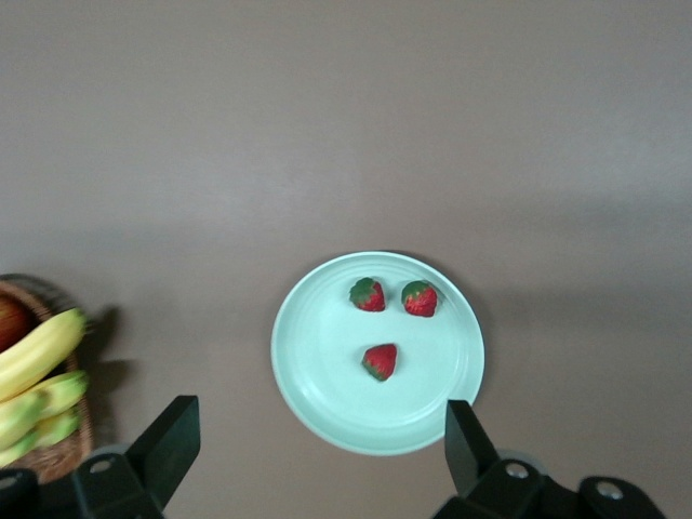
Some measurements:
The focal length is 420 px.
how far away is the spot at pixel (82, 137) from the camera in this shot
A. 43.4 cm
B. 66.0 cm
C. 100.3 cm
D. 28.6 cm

A

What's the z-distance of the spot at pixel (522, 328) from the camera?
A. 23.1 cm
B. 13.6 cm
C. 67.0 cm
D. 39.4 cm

D

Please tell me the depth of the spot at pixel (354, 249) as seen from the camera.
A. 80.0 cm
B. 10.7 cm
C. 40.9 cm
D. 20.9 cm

C

